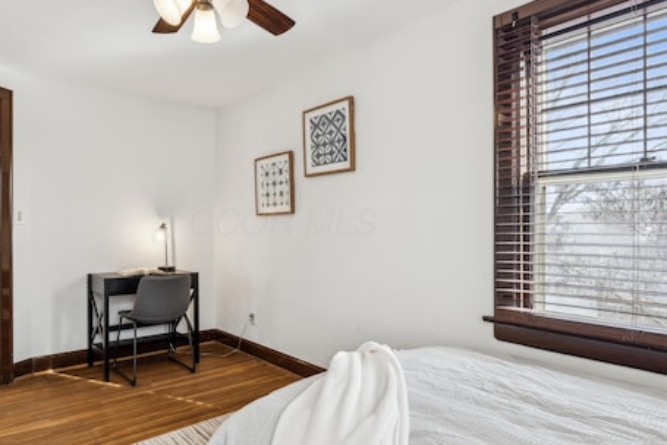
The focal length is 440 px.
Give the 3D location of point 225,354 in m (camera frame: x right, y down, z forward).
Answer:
(-0.96, 1.16, 3.80)

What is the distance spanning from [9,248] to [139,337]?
4.15 ft

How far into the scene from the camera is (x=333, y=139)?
3.03 meters

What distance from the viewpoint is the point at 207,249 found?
422cm

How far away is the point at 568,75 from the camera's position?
205 cm

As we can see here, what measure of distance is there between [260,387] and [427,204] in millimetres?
1735

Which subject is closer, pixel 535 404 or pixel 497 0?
pixel 535 404

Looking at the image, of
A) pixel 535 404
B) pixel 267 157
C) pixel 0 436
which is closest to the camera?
pixel 535 404

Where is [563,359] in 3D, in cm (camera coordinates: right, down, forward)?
(96, 58, 201)

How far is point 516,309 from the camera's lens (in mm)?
2144

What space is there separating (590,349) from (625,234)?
477 mm

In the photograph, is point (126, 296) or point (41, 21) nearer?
point (41, 21)

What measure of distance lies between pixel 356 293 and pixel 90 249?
7.39 ft

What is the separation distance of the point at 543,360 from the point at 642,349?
38 centimetres

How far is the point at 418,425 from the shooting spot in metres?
1.23

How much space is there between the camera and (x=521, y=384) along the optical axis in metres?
1.60

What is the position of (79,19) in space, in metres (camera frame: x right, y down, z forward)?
(-1.40, -1.12, 2.29)

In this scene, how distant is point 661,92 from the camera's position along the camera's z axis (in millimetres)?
1800

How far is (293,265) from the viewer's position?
11.1 feet

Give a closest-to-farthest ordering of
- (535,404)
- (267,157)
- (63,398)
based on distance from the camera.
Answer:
(535,404) → (63,398) → (267,157)

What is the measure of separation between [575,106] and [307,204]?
1.79 meters

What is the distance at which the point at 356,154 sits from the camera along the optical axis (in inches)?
114

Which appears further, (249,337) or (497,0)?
(249,337)
